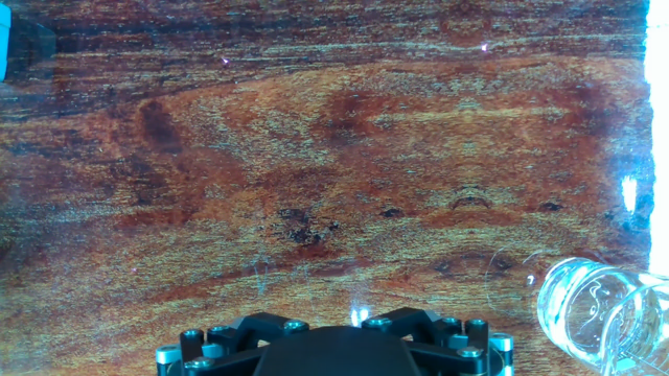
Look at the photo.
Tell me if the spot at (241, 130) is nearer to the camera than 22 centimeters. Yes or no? no
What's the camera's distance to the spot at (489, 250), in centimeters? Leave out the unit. 45.1
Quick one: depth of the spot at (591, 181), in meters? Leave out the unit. 0.451
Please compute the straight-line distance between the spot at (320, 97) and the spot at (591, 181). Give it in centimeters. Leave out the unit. 26.9
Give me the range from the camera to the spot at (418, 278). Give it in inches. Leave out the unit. 17.7
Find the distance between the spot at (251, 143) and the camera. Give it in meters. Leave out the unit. 0.445
